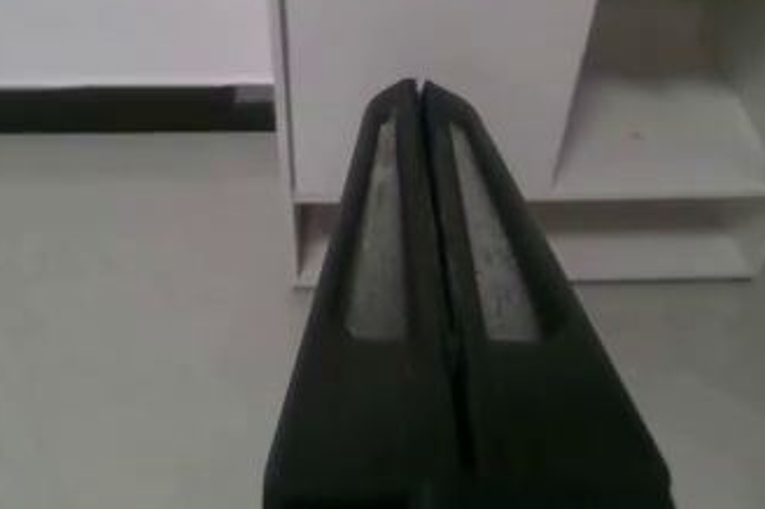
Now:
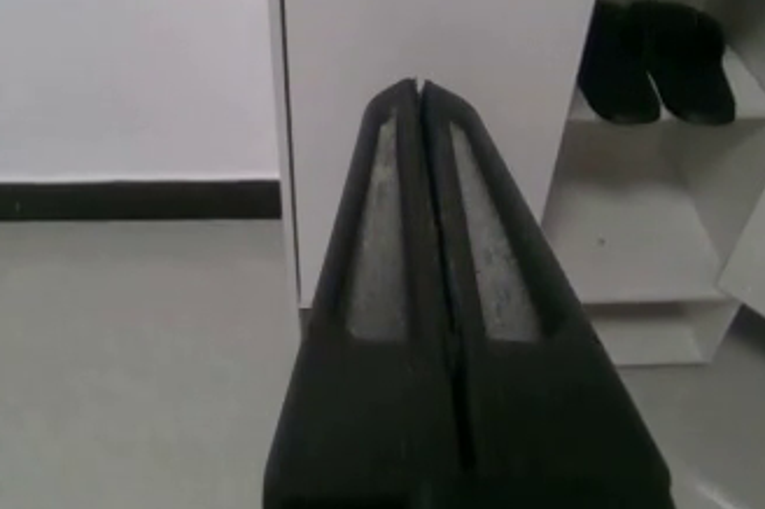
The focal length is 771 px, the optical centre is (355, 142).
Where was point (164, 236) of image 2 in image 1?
[145, 150]
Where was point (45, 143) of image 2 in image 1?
[11, 40]
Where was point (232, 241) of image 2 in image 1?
[220, 155]
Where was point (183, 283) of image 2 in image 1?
[165, 197]
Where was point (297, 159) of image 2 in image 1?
out of view
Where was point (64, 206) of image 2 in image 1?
[34, 116]
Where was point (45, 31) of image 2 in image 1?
out of view
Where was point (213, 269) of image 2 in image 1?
[199, 183]
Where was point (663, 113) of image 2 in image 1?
out of view
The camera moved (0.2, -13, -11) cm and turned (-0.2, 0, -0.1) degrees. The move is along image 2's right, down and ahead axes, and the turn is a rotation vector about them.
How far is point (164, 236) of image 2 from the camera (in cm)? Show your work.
Same point in image 1: (145, 150)
Lens distortion: small
With the camera's turn undone = (145, 150) rotated by (0.2, 0, 0.1) degrees = (145, 147)
Parallax in y = 147 − 236 = -89 px
Pixels from centre = 147 − 142 = 5 px
Depth = (focal length × move down − pixels from centre × move ahead) ÷ parallax = (771 × (-13) − 5 × (-11)) ÷ (-89) = (-10023 − (-55)) ÷ (-89) = -9968 ÷ (-89) = 112.0 cm
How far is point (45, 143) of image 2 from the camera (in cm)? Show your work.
Same point in image 1: (11, 40)
Lens distortion: small
With the camera's turn undone = (11, 40) rotated by (0.2, 0, 0.1) degrees = (11, 37)
Parallax in y = 37 − 143 = -106 px
Pixels from centre = 37 − 142 = -105 px
Depth = (focal length × move down − pixels from centre × move ahead) ÷ parallax = (771 × (-13) − (-105) × (-11)) ÷ (-106) = (-10023 − 1155) ÷ (-106) = -11178 ÷ (-106) = 105.5 cm
